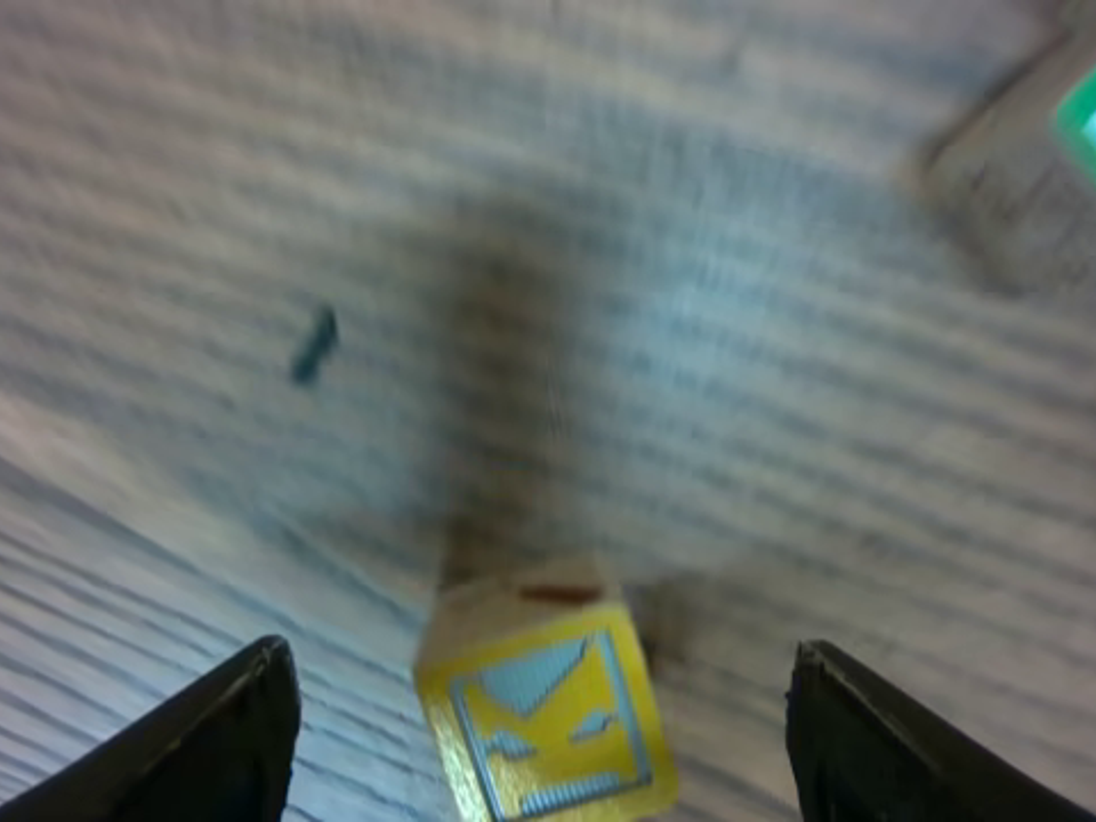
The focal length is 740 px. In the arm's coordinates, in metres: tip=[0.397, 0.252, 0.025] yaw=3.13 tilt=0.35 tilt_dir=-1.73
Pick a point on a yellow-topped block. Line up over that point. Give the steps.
Yellow-topped block: pixel (533, 683)
Going straight down, the gripper lands at: (537, 673)
Offset right in the picture ≈ -0.001 m
Offset up in the picture ≈ -0.002 m
Picture right, in the arm's axes = (cos(yaw), sin(yaw)) = (cos(3.13), sin(3.13)) = (-1.000, 0.012)
Picture up, in the arm's axes = (-sin(yaw), cos(yaw)) = (-0.012, -1.000)
Move = offset right × picture right + offset up × picture up = -0.001 × (-1.000, 0.012) + (-0.002) × (-0.012, -1.000) = (0.001, 0.002) m
Target = tip + move = (0.397, 0.252) + (0.001, 0.002) = (0.398, 0.254) m
Length of the move = √(0.001² + 0.002²) = 0.002 m
Lined up already (within 0.02 m)? 0.002 < 0.02, so yes
